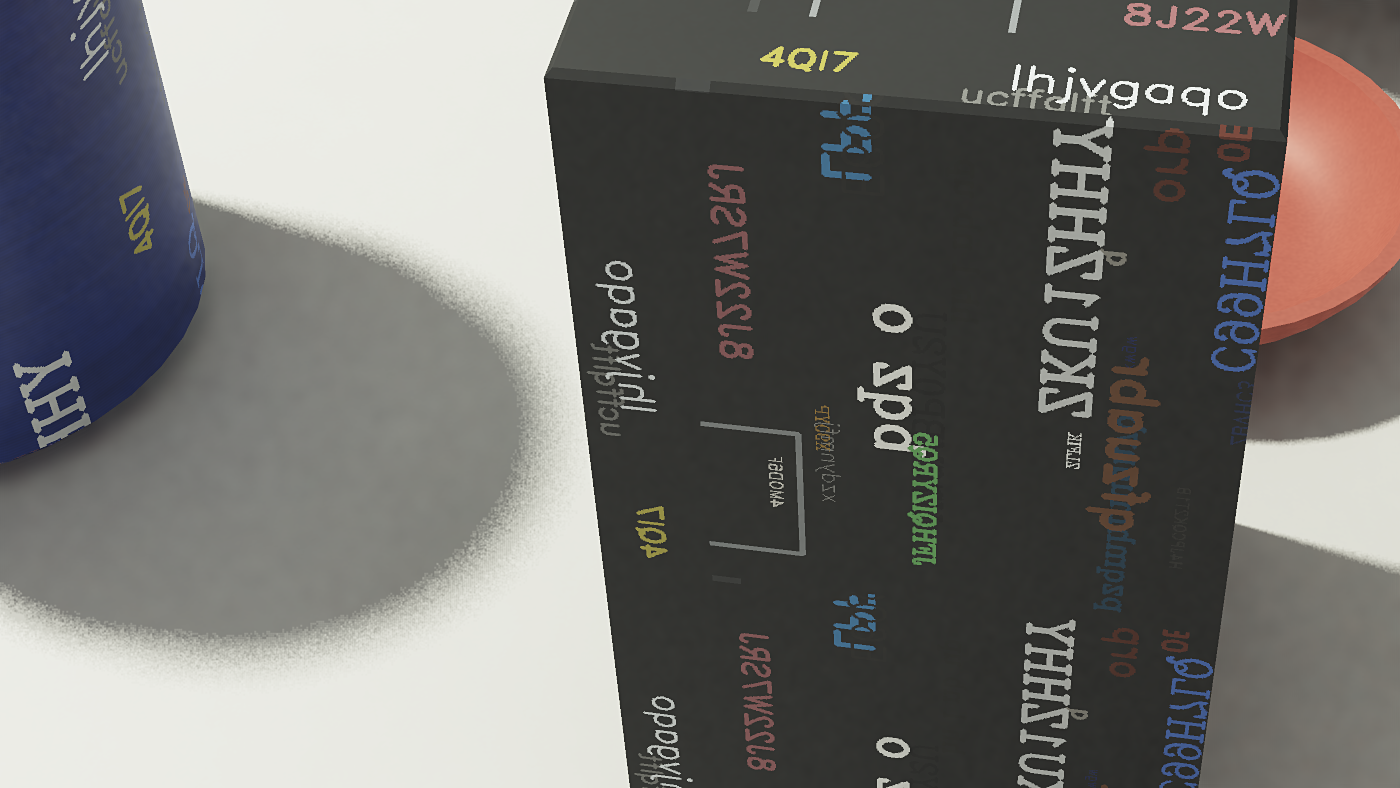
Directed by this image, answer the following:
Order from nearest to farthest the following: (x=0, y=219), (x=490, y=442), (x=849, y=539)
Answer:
(x=849, y=539) → (x=0, y=219) → (x=490, y=442)

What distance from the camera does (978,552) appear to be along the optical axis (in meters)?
0.296

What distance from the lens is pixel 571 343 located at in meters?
0.420

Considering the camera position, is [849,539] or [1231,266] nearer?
[1231,266]

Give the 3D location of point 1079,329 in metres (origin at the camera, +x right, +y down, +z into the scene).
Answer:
(0.039, -0.007, 0.268)

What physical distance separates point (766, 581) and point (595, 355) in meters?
0.039

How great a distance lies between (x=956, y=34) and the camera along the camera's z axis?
25.9 cm

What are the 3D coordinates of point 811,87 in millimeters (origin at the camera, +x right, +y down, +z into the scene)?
(11, -30, 254)

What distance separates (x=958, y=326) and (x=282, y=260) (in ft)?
0.634

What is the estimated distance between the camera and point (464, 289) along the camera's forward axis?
43.0 cm

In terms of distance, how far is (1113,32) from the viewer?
0.845ft

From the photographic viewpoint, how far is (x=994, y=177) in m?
0.256

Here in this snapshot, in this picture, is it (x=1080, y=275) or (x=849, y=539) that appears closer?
(x=1080, y=275)

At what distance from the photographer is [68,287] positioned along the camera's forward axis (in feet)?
1.268

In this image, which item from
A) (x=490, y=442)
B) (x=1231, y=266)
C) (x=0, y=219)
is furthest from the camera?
(x=490, y=442)

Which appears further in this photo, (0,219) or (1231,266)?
(0,219)

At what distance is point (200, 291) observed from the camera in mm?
423

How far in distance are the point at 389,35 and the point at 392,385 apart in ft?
0.303

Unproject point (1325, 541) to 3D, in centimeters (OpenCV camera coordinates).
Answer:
(9.2, 2.2, 38.1)

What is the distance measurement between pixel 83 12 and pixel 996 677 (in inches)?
6.36

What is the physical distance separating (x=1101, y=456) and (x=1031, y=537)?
0.016 m

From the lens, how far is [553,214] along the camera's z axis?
44.2 cm
